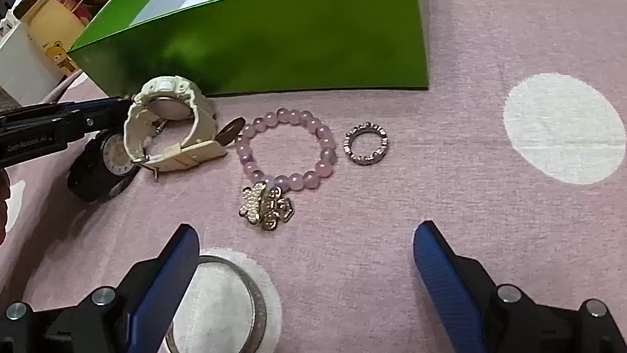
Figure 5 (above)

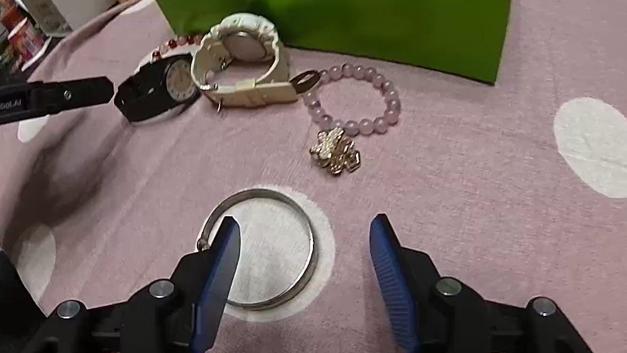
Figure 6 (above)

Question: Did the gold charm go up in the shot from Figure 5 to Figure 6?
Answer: yes

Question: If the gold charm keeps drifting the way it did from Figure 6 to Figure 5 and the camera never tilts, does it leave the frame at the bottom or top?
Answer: bottom

